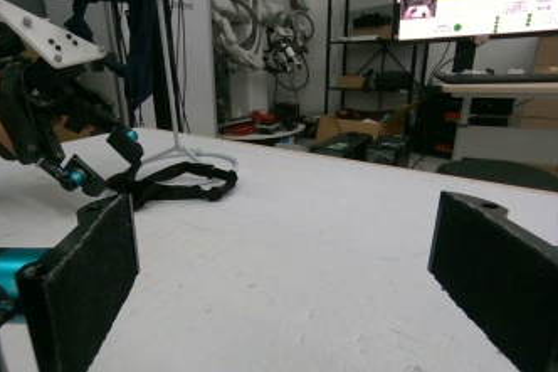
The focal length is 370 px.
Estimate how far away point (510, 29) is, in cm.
139.8
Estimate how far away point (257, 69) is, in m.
2.92
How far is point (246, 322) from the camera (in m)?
0.20
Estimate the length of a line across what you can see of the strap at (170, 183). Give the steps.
Real span ~ 13.2 cm
Endpoints: (113, 189), (235, 178)
Apparent span = sqrt((235 - 113)**2 + (189 - 178)**2) = 122 px
